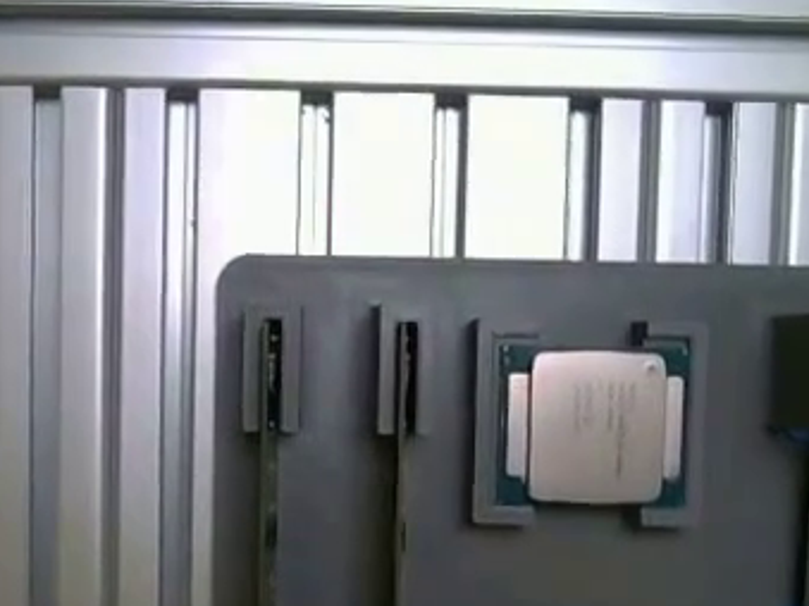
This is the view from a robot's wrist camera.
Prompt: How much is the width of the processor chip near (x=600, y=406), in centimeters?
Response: 4.2

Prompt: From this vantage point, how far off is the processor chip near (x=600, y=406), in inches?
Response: 10.2

